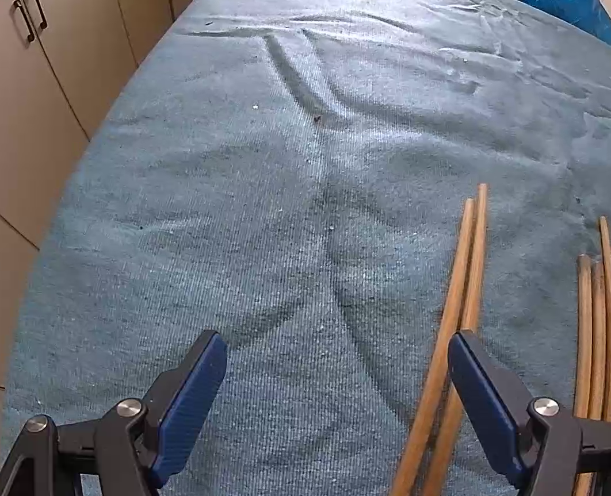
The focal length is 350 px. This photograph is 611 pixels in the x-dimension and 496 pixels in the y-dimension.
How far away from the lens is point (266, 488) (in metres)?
0.11

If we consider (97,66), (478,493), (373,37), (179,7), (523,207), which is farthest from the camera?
(179,7)

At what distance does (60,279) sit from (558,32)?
1.771ft

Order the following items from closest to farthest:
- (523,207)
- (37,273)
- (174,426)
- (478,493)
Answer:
(174,426), (478,493), (37,273), (523,207)

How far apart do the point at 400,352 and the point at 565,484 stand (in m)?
0.10

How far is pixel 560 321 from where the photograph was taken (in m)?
0.14

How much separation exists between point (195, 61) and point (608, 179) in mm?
314

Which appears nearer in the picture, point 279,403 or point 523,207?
point 279,403

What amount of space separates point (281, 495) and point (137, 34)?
1444 millimetres

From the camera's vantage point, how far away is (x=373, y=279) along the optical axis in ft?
0.49

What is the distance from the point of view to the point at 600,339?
0.13 metres

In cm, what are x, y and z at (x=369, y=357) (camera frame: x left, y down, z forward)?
(-2.5, 4.4, 13.5)

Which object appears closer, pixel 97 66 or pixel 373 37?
pixel 373 37

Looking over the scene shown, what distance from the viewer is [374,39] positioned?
0.23 meters

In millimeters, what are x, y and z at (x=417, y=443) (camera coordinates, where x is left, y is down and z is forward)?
(-42, 76, 117)

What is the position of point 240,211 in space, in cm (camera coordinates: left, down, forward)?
(3.0, -1.7, 16.2)

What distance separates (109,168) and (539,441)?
0.21 meters

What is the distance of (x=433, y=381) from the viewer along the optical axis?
0.13 metres

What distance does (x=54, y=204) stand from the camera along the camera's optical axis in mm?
830

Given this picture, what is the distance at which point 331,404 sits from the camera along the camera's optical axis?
12.7 centimetres

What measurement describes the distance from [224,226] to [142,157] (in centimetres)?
6.7

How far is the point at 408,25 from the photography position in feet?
0.82

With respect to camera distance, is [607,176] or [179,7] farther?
[179,7]
